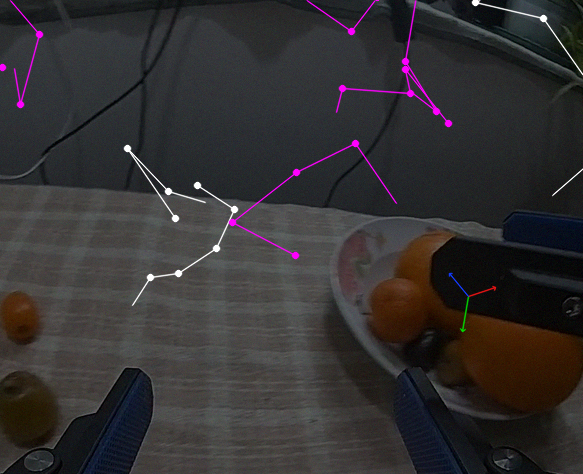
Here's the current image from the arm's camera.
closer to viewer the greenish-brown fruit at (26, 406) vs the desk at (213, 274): The greenish-brown fruit.
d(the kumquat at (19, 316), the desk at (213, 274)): 0.128 meters.
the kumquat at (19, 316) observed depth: 0.192 meters.
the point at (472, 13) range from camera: 1.040 meters.
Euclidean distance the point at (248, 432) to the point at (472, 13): 1.257 meters.
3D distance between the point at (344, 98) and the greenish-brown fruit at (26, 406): 0.441 meters.
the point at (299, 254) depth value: 0.318 meters.
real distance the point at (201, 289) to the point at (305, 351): 0.076 meters.
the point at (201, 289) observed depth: 0.265 meters.
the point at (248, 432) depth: 0.193 meters.
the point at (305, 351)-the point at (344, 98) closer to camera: The point at (305, 351).
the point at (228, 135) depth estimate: 0.486 meters.
